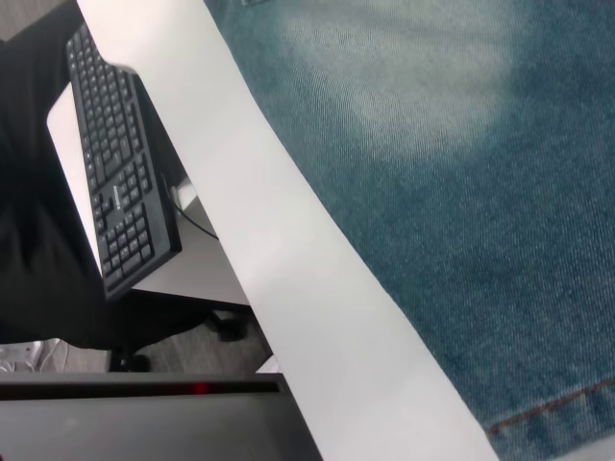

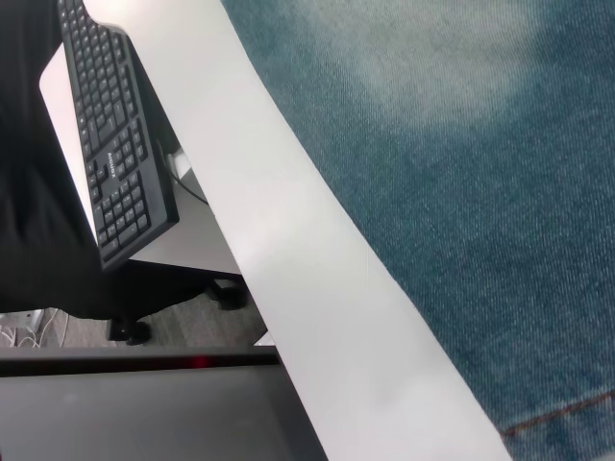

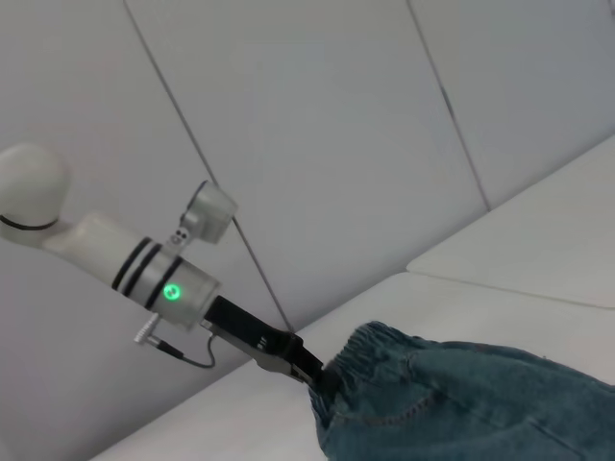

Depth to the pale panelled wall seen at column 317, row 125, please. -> 865 millimetres.
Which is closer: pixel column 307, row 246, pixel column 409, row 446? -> Pixel column 409, row 446 is nearer the lens.
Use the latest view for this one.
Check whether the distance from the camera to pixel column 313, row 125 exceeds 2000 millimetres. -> no
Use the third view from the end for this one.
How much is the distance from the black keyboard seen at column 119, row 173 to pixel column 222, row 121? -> Roughly 375 millimetres.
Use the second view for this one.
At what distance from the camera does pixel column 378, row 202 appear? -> The camera is 241 millimetres from pixel column 378, row 202.
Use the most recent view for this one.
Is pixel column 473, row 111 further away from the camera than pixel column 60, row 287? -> yes
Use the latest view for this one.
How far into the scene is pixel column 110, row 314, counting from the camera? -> Depth: 805 millimetres.
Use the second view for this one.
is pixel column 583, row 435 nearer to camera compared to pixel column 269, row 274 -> yes
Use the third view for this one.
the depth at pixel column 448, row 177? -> 944 millimetres.
